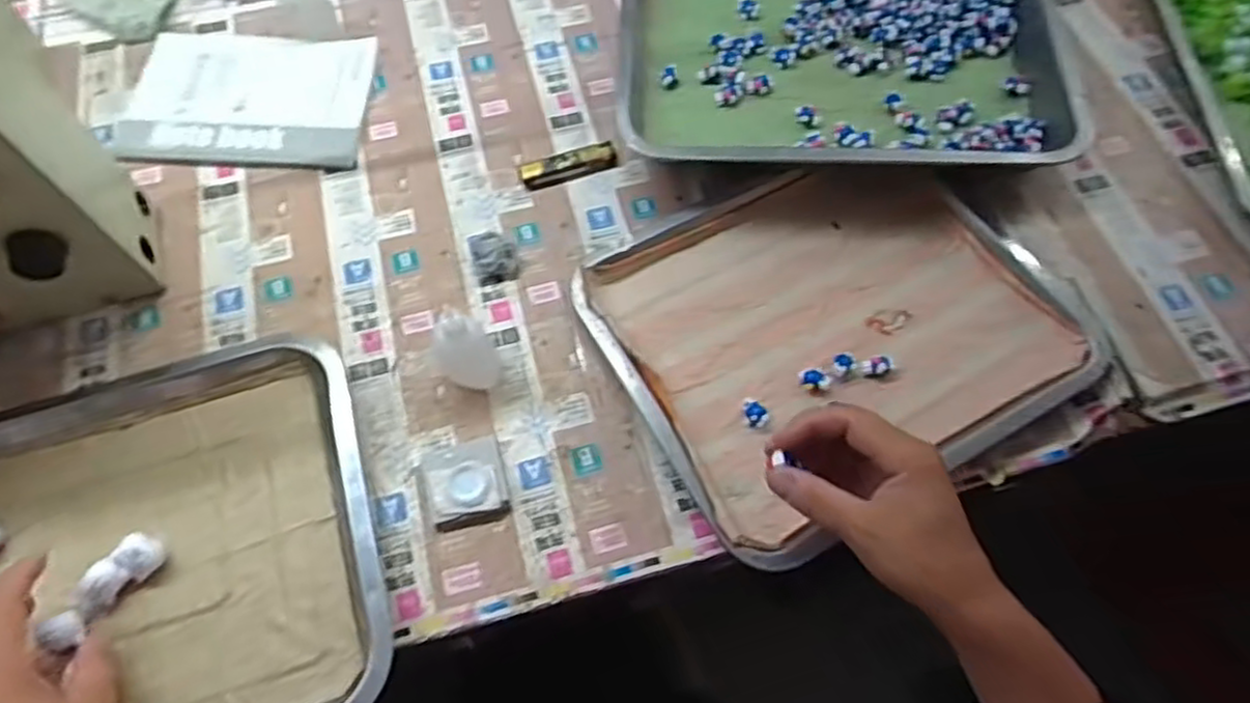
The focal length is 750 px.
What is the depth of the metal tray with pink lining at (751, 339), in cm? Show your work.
Edges: (682, 482), (1039, 261)
Physical size ≈ 30.2 cm
Size in the image = √((1039 - 682)² + (482 - 261)²) = 420 px
Depth = focal length × physical size / size in the image = 750 × 30.2 / 420 = 53.9 cm
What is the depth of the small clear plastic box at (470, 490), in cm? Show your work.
Edges: (422, 493), (504, 474)
Physical size ≈ 5.5 cm
Size in the image = √((504 - 422)² + (493 - 474)²) = 84 px
Depth = focal length × physical size / size in the image = 750 × 5.5 / 84 = 49.1 cm
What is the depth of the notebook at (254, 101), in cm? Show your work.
Edges: (104, 128), (360, 135)
Physical size ≈ 22.1 cm
Size in the image = √((360 - 104)² + (135 - 128)²) = 256 px
Depth = focal length × physical size / size in the image = 750 × 22.1 / 256 = 64.7 cm
